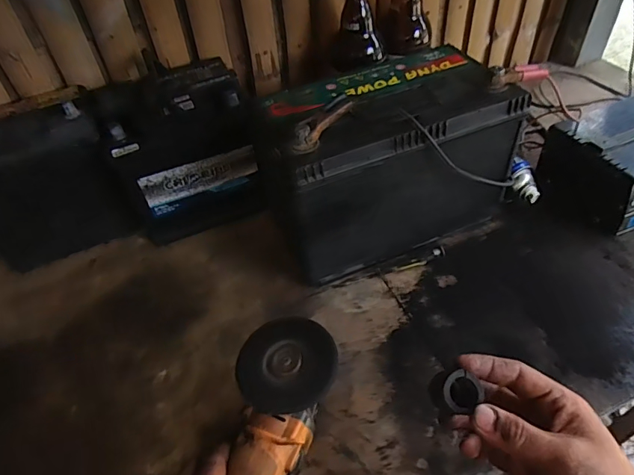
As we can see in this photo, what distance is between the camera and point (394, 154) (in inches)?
19.42

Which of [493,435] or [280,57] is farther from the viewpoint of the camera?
[280,57]

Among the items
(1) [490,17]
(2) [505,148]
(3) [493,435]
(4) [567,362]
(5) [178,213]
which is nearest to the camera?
(3) [493,435]

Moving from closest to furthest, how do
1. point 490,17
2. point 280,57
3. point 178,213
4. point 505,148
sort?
point 505,148, point 178,213, point 280,57, point 490,17

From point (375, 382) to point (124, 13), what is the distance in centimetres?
60.8

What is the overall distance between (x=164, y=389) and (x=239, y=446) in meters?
0.151

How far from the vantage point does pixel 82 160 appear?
610mm

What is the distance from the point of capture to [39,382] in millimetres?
546

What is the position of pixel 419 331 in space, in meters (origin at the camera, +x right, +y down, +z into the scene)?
(0.125, 0.115, 0.544)

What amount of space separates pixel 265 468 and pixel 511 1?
93.1 centimetres

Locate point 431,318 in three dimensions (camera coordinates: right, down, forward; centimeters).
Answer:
(14.2, 10.1, 55.3)

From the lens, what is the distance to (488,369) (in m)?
0.322

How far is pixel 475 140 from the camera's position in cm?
53.4

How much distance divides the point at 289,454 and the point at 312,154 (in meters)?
0.295

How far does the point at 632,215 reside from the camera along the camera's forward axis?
0.602 meters

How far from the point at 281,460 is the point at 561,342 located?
1.131ft

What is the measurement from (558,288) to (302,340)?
0.351m

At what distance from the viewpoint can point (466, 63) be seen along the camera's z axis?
1.928 feet

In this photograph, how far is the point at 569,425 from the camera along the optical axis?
11.66 inches

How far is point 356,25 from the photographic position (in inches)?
27.34

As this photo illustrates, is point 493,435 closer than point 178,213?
Yes

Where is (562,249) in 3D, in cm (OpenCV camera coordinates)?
(34.0, 1.7, 61.6)

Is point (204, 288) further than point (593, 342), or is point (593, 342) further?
point (204, 288)
